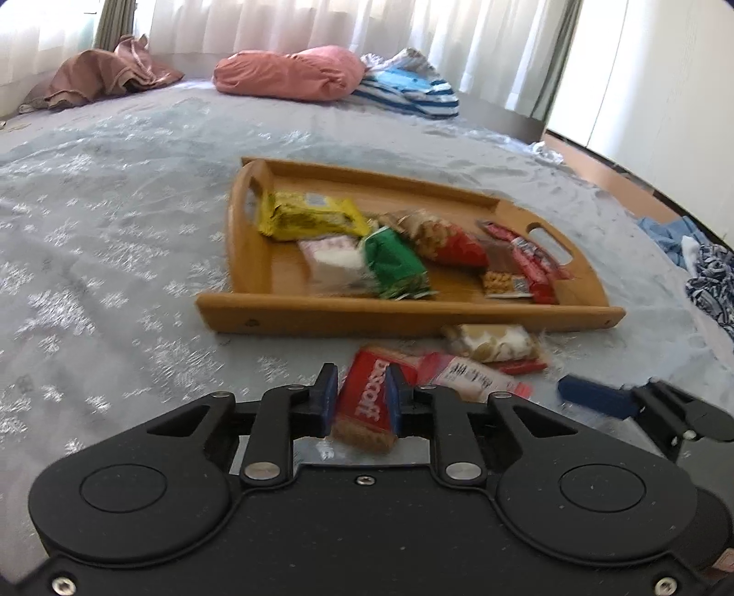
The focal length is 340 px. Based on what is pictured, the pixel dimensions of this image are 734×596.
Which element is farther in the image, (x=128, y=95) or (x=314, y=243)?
(x=128, y=95)

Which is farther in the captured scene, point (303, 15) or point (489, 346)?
point (303, 15)

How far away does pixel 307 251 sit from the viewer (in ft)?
0.758

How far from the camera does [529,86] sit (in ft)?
4.861

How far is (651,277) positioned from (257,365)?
2.110 ft

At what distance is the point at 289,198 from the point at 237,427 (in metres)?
0.225

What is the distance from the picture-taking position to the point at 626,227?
2.279 feet

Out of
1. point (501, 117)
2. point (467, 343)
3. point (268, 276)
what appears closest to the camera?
point (467, 343)

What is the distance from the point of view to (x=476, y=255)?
0.266m

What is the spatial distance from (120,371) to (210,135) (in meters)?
0.464

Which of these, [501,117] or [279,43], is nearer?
[279,43]

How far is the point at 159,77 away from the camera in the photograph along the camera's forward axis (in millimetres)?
1005

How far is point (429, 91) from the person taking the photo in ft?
3.923

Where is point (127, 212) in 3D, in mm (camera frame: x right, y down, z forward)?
(-213, -69, 247)

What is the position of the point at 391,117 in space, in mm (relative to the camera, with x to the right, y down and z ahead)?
(85, -564, 1025)

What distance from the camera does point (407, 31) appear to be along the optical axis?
1306mm

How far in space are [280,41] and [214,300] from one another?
1.625m

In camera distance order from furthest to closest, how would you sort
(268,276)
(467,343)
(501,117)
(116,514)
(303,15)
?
1. (501,117)
2. (303,15)
3. (268,276)
4. (467,343)
5. (116,514)

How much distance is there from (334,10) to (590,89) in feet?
4.054

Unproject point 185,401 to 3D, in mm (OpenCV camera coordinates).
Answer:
(-85, 53, 139)

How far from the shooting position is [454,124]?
1244 millimetres

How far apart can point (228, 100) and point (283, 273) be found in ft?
2.751

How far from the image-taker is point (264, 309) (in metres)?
0.175
